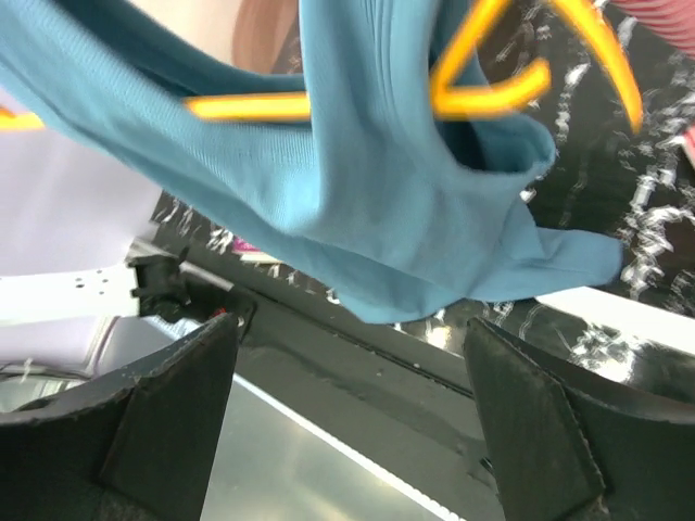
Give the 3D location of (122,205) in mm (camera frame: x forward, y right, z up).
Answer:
(856, -466, 121)

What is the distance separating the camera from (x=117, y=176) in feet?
2.74

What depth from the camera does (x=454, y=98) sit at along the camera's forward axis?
0.556 feet

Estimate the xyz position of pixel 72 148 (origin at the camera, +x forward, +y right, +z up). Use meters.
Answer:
(0.760, -0.506, 0.212)

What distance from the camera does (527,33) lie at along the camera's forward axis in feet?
1.77

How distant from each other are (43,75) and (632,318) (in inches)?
18.50

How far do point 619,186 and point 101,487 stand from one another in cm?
50.6

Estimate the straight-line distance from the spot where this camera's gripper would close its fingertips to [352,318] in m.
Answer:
0.43

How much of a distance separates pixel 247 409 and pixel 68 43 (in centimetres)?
54.5

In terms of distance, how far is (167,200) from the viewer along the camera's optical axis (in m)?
0.87

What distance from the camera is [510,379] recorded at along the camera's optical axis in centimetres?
10.2

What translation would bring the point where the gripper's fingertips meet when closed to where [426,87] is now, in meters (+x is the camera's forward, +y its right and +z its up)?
(0.015, 0.031, 0.088)

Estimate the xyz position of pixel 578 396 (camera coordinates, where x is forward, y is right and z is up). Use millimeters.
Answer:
(74, 39, -23)

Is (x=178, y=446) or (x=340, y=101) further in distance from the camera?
(x=340, y=101)

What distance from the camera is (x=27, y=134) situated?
0.70 metres

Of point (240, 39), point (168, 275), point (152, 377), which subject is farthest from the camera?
point (240, 39)

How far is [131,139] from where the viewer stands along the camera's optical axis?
0.734 feet

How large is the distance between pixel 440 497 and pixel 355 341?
0.675 feet

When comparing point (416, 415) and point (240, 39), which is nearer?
point (416, 415)

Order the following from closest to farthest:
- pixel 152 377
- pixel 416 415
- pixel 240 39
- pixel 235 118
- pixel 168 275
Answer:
pixel 152 377, pixel 235 118, pixel 416 415, pixel 168 275, pixel 240 39

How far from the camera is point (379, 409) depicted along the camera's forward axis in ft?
1.69

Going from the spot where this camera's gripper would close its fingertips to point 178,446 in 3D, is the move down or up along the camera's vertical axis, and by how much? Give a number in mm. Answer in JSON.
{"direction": "down", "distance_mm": 23}

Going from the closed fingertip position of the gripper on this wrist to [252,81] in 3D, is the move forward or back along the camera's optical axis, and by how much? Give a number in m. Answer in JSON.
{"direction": "forward", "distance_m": 0.072}

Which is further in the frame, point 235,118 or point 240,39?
point 240,39

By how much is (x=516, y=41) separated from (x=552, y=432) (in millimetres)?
590

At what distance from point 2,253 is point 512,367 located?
0.90 m

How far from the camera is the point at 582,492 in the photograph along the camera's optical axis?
0.234ft
